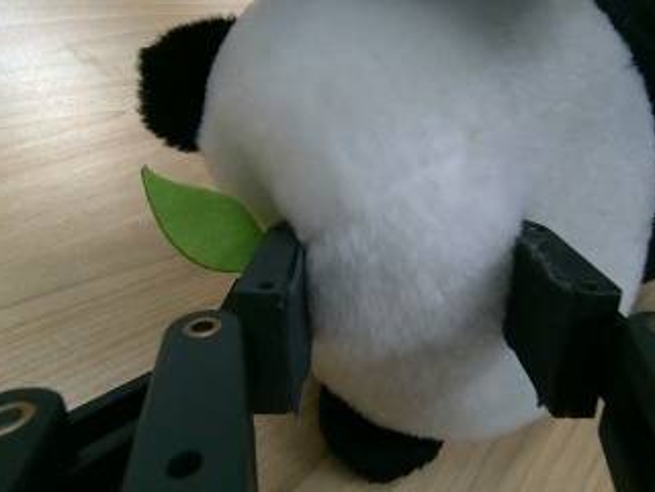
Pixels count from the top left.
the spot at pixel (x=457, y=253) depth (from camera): 10cm
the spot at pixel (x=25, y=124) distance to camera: 17cm
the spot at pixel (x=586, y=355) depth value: 7cm
